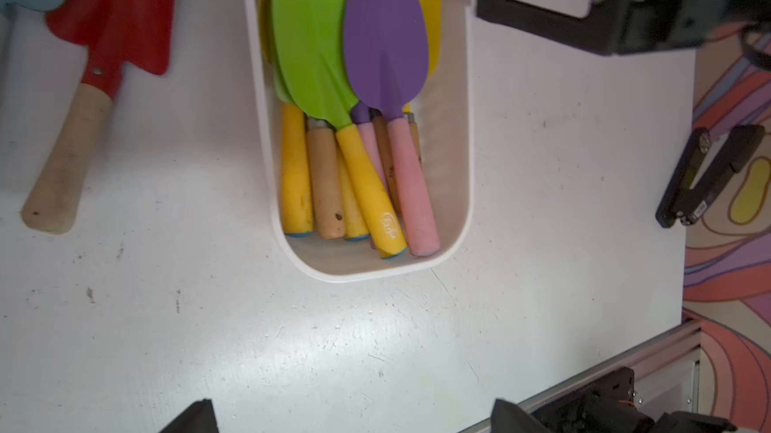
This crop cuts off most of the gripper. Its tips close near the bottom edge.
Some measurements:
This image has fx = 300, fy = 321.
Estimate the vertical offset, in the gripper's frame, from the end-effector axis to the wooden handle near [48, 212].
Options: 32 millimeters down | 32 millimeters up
32 millimeters up
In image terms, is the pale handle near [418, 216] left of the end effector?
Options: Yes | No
No
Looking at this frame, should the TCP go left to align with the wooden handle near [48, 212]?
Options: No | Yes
Yes
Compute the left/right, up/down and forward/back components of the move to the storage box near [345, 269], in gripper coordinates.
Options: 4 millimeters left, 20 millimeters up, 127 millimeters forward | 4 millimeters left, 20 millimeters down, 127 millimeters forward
4 millimeters left, 20 millimeters down, 127 millimeters forward
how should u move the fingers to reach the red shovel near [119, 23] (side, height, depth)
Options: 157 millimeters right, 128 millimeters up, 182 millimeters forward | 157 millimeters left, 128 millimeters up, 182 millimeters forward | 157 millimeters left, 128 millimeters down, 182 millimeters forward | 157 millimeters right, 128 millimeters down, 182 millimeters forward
157 millimeters left, 128 millimeters up, 182 millimeters forward
